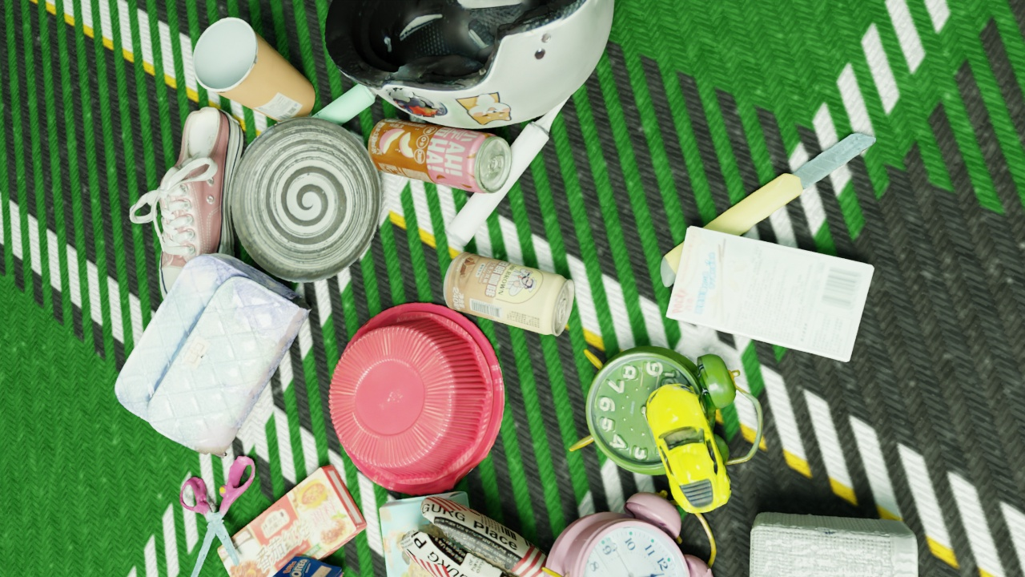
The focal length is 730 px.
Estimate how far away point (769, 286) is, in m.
0.629
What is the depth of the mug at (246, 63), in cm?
79.3
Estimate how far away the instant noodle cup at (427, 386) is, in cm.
72.1
